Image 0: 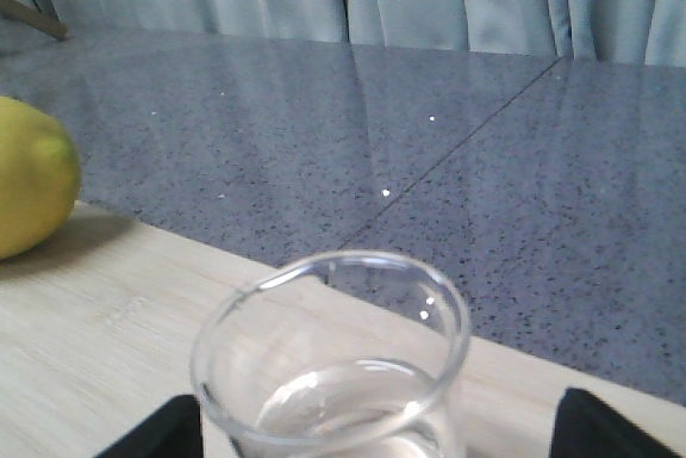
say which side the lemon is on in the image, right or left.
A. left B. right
A
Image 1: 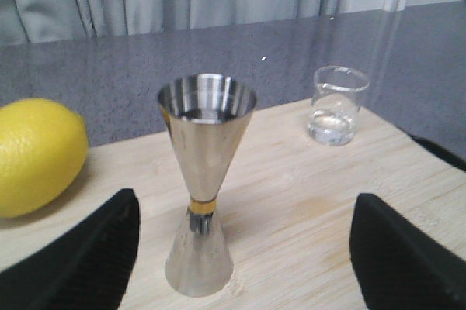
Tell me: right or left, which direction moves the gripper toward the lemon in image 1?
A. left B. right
A
